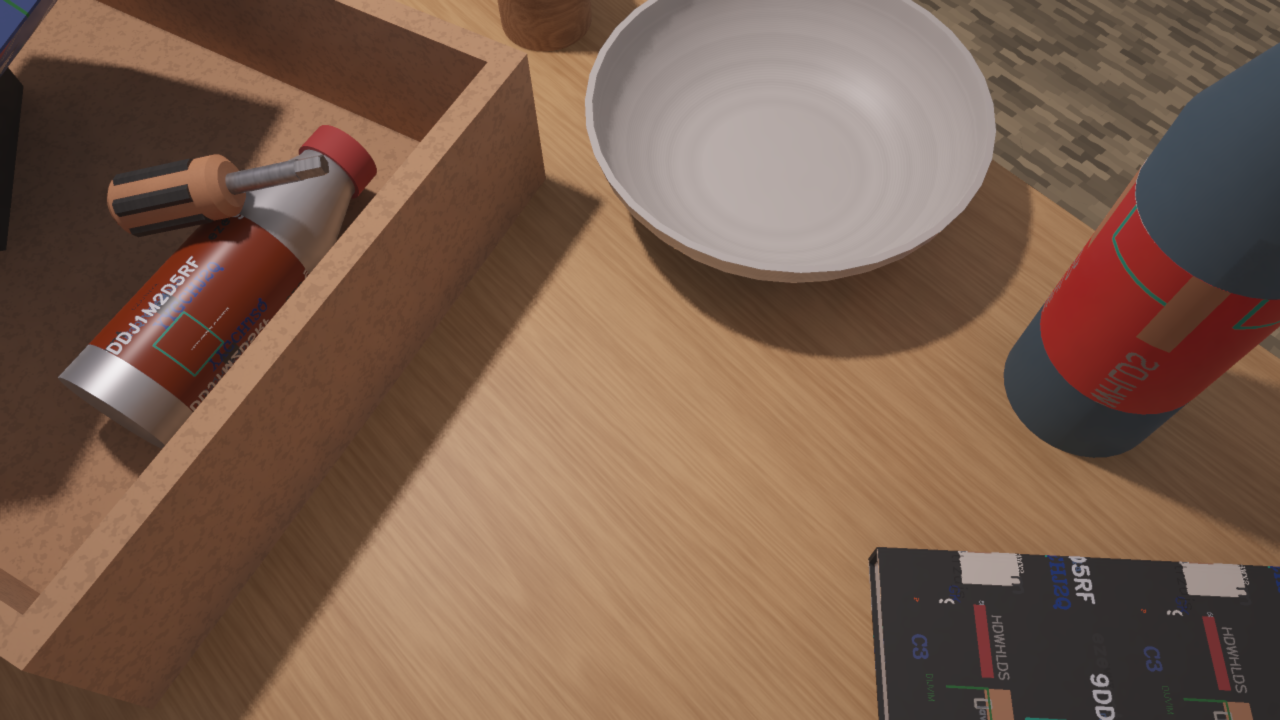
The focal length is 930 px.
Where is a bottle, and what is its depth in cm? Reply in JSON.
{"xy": [217, 296], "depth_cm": 34.3}
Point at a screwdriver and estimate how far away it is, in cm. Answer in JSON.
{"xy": [196, 191], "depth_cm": 33.5}
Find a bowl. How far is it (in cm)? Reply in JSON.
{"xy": [790, 131], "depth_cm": 43.0}
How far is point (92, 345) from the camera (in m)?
0.33
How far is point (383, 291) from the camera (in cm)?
33.6
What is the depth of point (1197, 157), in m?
0.24
